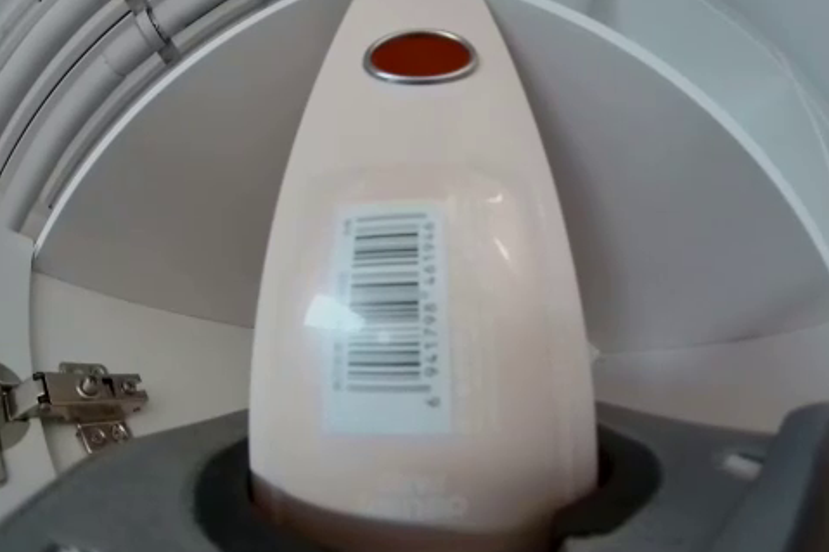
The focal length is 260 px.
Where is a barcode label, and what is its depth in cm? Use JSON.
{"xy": [386, 355], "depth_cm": 6.7}
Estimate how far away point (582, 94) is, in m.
0.12
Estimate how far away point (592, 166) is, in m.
0.14
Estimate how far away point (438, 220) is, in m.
0.08
